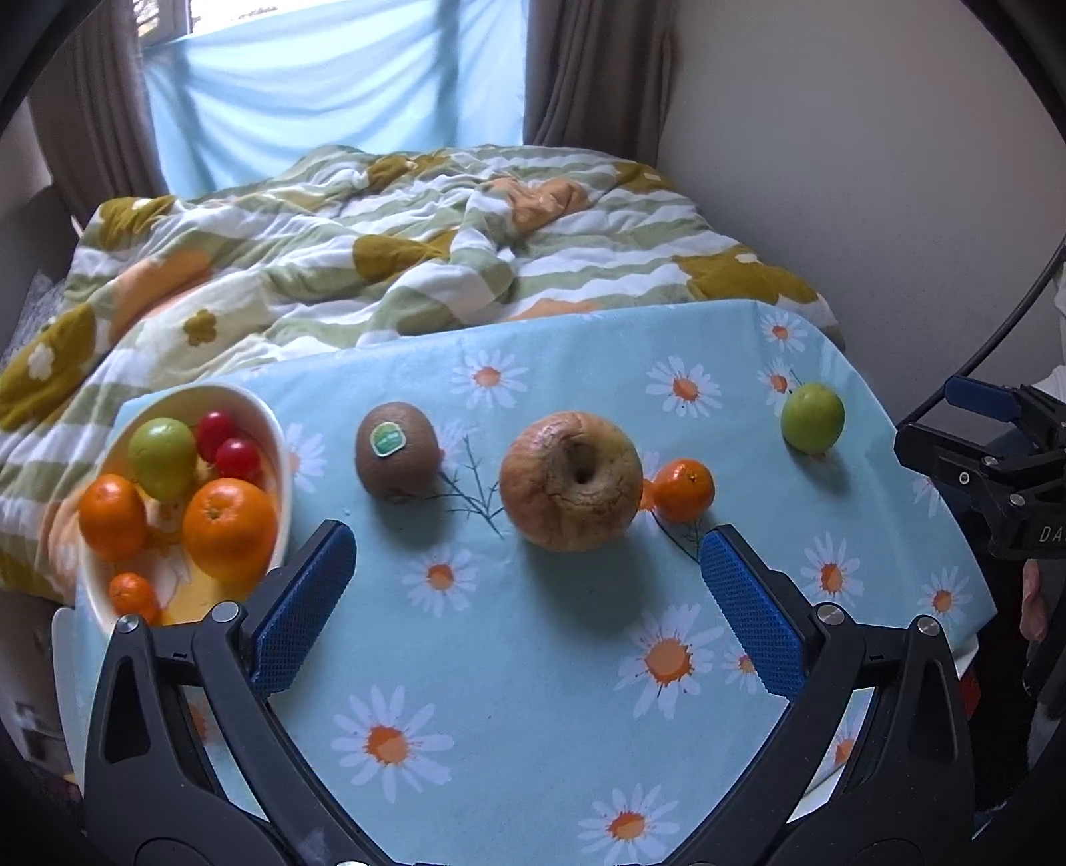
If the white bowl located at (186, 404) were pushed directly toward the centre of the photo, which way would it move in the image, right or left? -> Right
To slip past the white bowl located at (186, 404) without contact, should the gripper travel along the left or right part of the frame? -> Right
